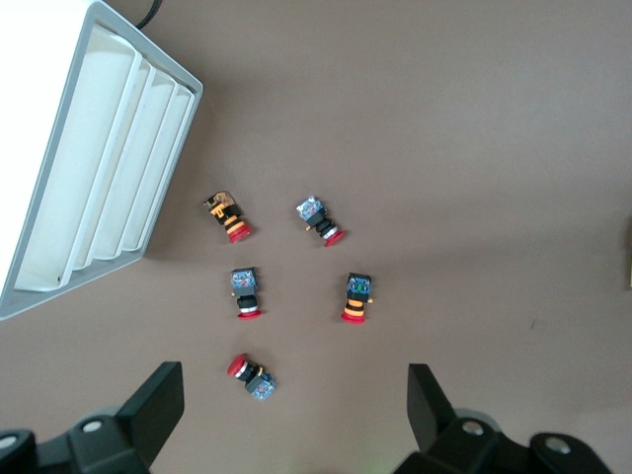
Which would the camera see as farther away: pixel (x=195, y=386) or pixel (x=66, y=58)? pixel (x=195, y=386)
Which would the camera see as farther away: pixel (x=85, y=57) or pixel (x=446, y=104)? pixel (x=446, y=104)
Which would the camera see as farther away: pixel (x=563, y=396) or pixel (x=323, y=50)? pixel (x=563, y=396)
How far does the red push-buttons located at (x=251, y=377) lie from the point of view of this shot? Roughly is fine. 62 centimeters
Tell me the distance between pixel (x=446, y=104) and the red push-buttons located at (x=251, y=377). Roughly is fine. 53 centimeters
Quick check: how far is pixel (x=120, y=367) from pixel (x=195, y=386)? Roughly is fine. 13 centimeters
Is the gap between the camera and pixel (x=120, y=367) smaller than 100 centimeters? yes
Please compute the straight-line distance between pixel (x=323, y=50) and pixel (x=563, y=396). Roughly is fine. 69 centimeters
